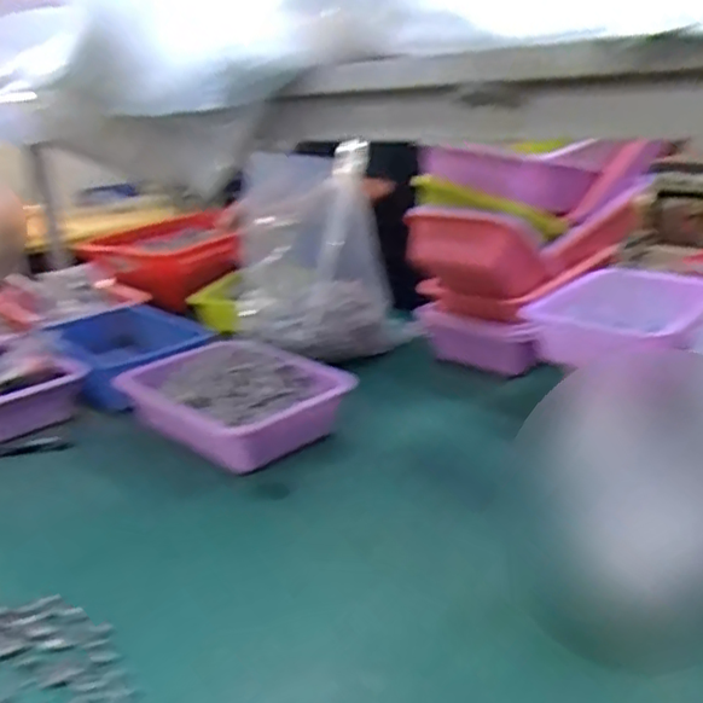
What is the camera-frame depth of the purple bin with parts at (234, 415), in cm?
105.2
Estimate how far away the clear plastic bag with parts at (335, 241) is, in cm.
126.8
